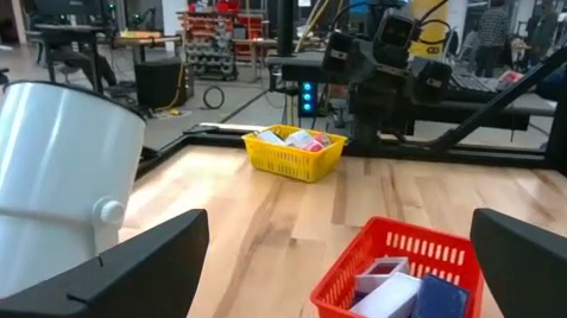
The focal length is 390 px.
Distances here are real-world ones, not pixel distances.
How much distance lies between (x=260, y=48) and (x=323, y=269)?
5053 millimetres

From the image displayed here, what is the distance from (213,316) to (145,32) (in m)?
5.122

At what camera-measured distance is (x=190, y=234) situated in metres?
0.095

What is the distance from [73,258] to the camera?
0.276 meters

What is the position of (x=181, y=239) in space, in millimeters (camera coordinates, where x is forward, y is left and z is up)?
(90, 23, -18)

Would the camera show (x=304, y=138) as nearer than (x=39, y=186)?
No

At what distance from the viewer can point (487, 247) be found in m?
0.096

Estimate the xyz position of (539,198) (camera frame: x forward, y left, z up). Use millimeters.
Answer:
(570, -398, -62)

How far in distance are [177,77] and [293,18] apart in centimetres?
380.3

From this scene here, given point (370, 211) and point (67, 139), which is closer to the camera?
point (67, 139)

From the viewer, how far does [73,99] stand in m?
0.286

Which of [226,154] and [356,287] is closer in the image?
[356,287]

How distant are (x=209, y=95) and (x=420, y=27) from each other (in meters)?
4.944

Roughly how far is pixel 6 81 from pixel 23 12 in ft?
4.847

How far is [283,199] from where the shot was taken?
565 millimetres

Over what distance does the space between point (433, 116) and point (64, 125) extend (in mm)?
907

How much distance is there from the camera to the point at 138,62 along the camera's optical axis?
14.636 ft

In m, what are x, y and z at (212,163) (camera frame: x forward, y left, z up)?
(0.709, 0.128, -0.008)

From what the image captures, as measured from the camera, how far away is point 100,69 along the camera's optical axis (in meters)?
4.499

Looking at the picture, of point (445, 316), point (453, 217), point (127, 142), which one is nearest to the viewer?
point (445, 316)

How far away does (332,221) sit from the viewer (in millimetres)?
506

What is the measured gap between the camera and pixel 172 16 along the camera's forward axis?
5052mm

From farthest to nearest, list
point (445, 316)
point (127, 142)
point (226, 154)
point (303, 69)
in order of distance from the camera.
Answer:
1. point (303, 69)
2. point (226, 154)
3. point (127, 142)
4. point (445, 316)
